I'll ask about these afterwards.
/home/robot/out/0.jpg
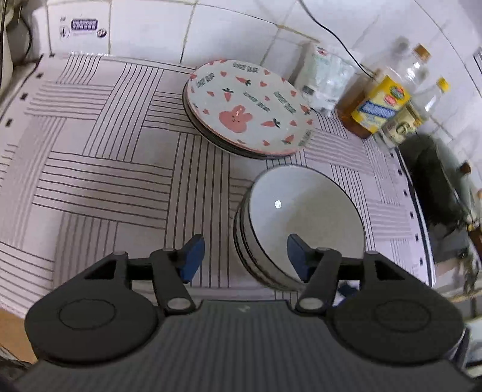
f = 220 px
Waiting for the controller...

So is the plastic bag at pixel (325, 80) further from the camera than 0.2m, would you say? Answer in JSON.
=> {"value": true}
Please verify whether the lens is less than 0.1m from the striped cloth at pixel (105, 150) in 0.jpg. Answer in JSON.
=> {"value": false}
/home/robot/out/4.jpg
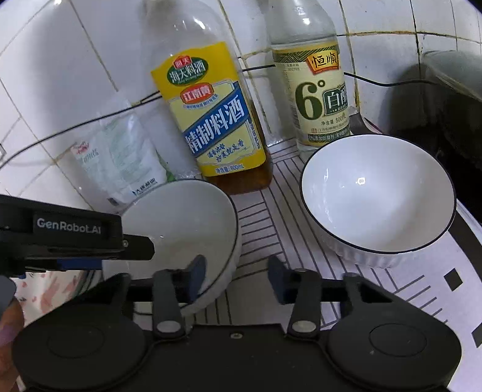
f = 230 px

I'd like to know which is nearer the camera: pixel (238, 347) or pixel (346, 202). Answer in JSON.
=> {"value": "pixel (238, 347)"}
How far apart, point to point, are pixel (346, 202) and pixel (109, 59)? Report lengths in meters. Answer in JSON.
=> {"value_m": 0.292}
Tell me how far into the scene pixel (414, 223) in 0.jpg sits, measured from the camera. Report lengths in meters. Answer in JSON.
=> {"value_m": 0.405}
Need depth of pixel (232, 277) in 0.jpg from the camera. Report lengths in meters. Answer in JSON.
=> {"value_m": 0.231}
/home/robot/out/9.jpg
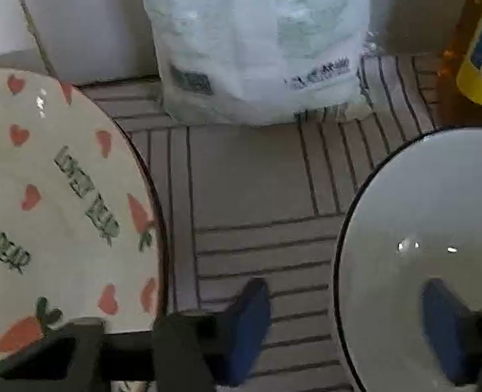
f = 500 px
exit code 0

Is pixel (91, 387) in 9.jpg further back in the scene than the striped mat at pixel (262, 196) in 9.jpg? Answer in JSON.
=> {"value": false}
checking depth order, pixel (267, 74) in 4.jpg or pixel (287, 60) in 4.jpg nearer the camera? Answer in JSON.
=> {"value": "pixel (287, 60) in 4.jpg"}
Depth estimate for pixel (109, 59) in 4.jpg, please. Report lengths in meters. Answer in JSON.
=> {"value_m": 0.198}
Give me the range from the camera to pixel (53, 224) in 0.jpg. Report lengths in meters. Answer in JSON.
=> {"value_m": 0.178}
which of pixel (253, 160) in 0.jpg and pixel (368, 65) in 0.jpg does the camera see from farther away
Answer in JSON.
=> {"value": "pixel (368, 65) in 0.jpg"}
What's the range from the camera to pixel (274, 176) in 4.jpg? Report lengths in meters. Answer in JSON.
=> {"value_m": 0.261}
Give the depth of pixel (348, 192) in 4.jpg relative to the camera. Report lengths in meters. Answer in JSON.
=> {"value_m": 0.192}
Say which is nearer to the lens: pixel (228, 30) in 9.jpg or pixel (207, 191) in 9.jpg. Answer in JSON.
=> {"value": "pixel (228, 30) in 9.jpg"}
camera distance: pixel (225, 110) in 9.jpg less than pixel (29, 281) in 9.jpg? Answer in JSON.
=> {"value": false}
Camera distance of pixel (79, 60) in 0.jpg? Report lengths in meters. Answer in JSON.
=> {"value_m": 0.271}
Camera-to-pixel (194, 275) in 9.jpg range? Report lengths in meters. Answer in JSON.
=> {"value_m": 0.216}
